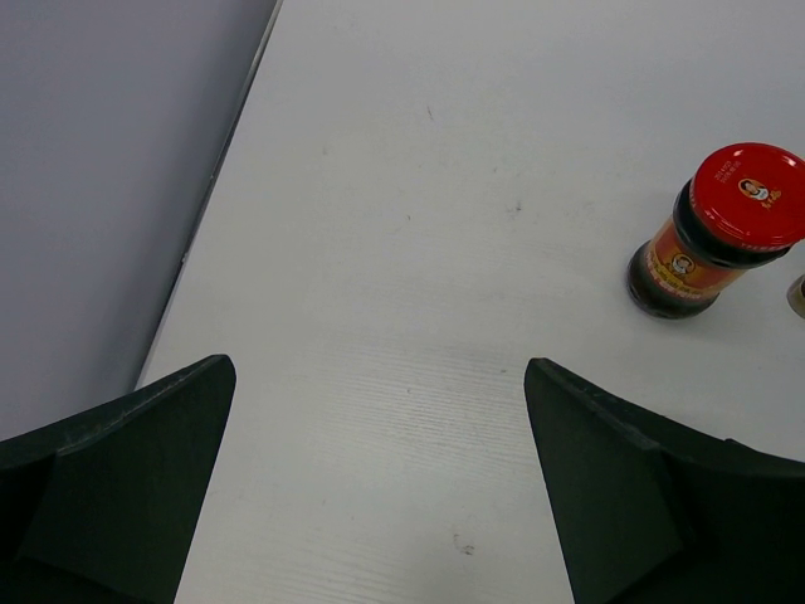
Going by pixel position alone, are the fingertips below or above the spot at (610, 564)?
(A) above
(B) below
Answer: A
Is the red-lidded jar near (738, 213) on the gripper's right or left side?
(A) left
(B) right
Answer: B
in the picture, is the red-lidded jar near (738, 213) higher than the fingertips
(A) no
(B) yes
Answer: B
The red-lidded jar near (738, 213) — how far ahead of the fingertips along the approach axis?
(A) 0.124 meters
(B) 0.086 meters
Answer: A
